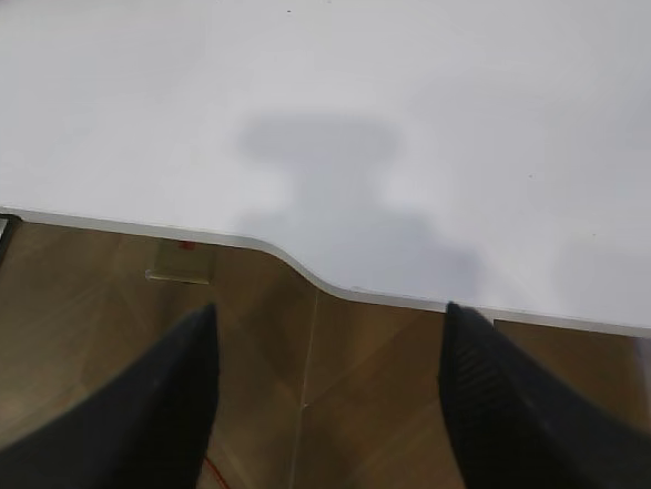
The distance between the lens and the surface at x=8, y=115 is 0.35 metres.
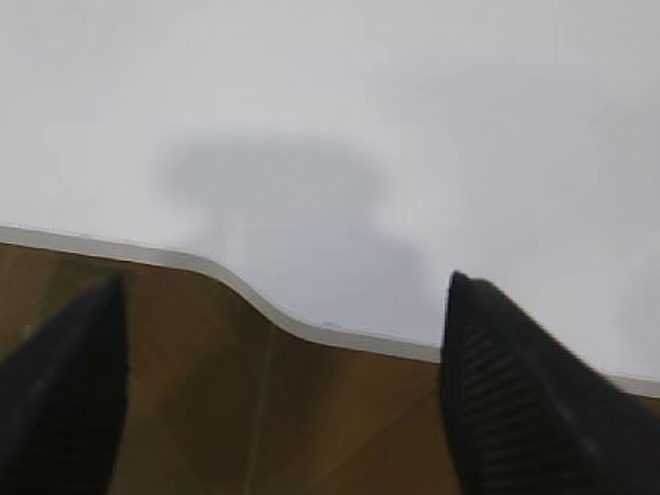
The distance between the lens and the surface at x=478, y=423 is 0.11 metres.
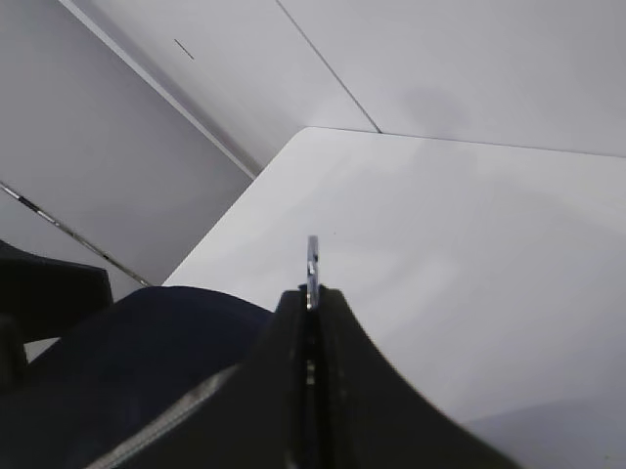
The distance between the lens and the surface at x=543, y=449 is 0.26 metres.
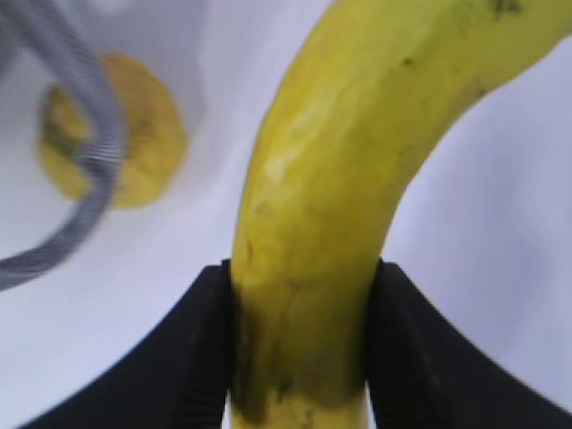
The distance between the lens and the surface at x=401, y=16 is 0.09 metres.
